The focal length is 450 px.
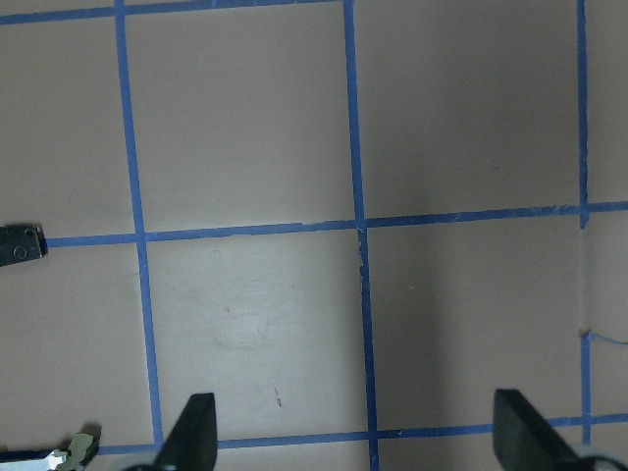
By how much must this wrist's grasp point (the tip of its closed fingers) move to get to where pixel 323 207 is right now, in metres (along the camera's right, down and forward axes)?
(-0.005, -0.090, 0.333)

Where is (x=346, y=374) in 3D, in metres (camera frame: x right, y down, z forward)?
(0.034, 0.153, 0.508)

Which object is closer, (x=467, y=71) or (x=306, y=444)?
(x=467, y=71)

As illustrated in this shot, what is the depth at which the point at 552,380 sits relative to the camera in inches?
20.04

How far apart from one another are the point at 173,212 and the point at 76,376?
0.21 m

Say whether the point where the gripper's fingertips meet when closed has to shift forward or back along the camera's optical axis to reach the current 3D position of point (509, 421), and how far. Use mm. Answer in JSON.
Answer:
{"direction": "back", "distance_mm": 27}

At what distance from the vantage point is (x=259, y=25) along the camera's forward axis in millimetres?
477

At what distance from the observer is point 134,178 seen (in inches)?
19.31

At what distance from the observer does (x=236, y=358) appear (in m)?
0.51

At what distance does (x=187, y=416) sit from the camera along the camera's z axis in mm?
127

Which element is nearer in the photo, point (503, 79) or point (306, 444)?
point (503, 79)

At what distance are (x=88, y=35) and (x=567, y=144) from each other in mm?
522

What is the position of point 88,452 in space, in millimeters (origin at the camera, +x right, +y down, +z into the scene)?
(-247, 234, 493)

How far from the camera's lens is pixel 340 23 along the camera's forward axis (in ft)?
1.56

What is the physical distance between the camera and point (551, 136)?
48.7cm

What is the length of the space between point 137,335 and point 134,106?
0.25 meters

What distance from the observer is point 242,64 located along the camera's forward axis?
0.48 meters

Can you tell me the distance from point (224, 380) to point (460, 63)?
42.9 centimetres

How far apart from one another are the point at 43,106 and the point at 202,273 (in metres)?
0.24

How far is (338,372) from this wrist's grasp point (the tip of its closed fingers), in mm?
361

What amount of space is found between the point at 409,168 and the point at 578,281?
0.22 m

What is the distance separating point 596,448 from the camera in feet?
1.69

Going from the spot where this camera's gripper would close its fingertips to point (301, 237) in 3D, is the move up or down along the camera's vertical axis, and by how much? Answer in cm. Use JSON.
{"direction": "up", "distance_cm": 5.7}

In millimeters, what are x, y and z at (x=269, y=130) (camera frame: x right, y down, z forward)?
(-50, -115, 486)
